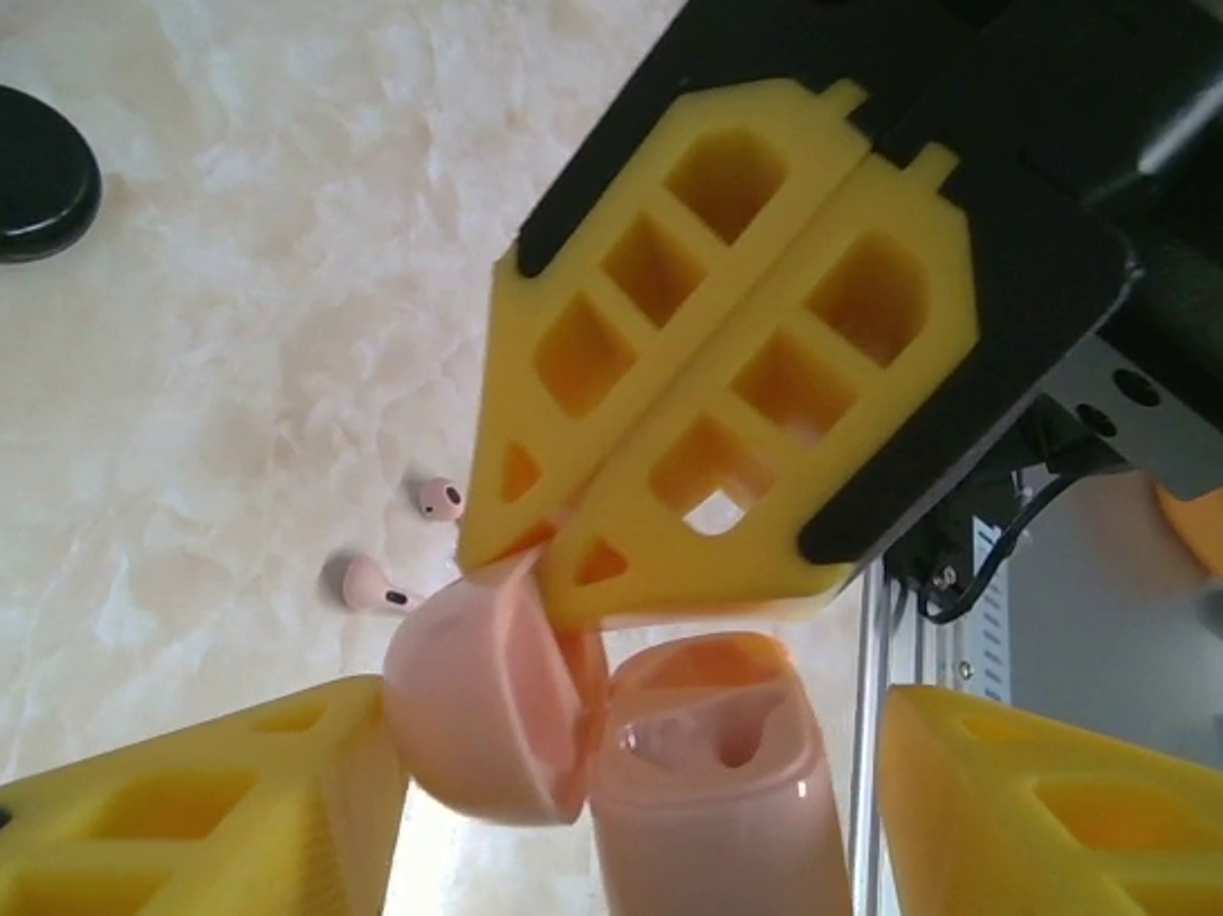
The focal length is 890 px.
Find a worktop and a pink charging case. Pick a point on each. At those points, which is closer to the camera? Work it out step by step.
Worktop: at (274, 306), depth ≈ 28.4 cm
Pink charging case: at (710, 802), depth ≈ 6.7 cm
Compare the depths: 6.7 < 28.4
Closer to the camera: pink charging case
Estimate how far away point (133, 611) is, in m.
0.231
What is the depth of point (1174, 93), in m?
0.075
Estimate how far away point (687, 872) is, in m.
0.067
